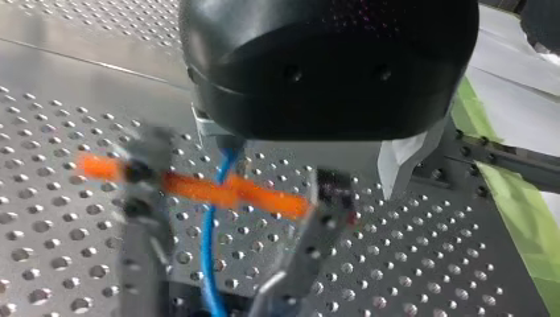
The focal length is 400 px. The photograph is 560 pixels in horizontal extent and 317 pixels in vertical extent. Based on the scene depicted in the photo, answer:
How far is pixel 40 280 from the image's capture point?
0.202 m

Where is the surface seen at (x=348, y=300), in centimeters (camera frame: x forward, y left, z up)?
(24.0, -3.8, -7.7)

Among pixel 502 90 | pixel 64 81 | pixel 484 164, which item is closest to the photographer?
pixel 64 81

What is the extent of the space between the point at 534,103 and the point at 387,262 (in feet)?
1.414

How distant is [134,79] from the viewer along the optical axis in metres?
0.354

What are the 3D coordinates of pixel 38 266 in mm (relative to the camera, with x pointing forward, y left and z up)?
(208, 127, -49)

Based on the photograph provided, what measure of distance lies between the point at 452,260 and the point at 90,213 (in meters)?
0.244

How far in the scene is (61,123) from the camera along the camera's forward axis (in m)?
0.291

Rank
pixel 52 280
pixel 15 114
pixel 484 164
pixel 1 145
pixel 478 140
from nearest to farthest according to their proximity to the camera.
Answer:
1. pixel 52 280
2. pixel 1 145
3. pixel 15 114
4. pixel 484 164
5. pixel 478 140

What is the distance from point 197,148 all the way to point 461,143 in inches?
10.80

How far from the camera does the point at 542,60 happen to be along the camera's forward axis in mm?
785

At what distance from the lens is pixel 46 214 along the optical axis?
23.2 centimetres

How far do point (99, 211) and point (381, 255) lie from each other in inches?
7.21

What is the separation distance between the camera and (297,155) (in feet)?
1.095

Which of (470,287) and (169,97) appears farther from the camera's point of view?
(169,97)

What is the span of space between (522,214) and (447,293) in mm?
136

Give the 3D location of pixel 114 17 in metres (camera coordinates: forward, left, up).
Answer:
(0.429, 0.181, 0.163)

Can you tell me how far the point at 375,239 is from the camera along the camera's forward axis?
0.283 meters

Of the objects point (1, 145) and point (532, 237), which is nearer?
point (1, 145)

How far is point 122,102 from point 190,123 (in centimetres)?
5.8

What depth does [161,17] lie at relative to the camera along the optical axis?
458 mm

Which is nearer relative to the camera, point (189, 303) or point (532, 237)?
point (189, 303)

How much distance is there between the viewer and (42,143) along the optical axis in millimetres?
272
